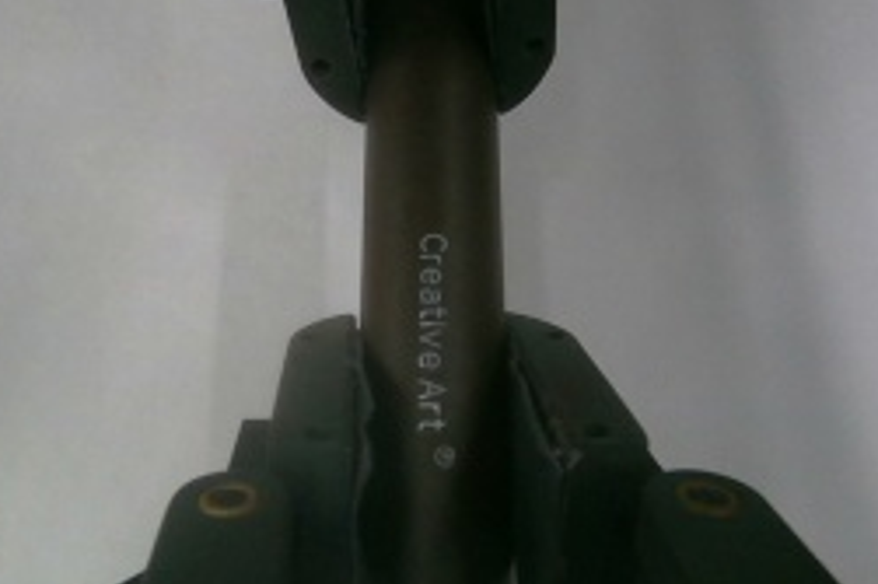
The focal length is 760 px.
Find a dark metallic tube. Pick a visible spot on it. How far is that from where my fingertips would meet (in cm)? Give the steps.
Where the fingertips would meet: at (419, 383), depth ≈ 11.4 cm
Dark metallic tube: at (432, 505), depth ≈ 8.0 cm
Forward = object depth − fingertip depth = 8.0 − 11.4 = -3.4 cm
Right of the fingertips ≈ -0.1 cm
Down from the fingertips ≈ 1.1 cm
Total distance = √(forward² + right² + down²) = √((-3.4)² + (-0.1)² + 1.1²) = 3.6 cm
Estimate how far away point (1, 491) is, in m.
0.147
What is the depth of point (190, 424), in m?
0.149
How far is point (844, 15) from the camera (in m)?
0.171
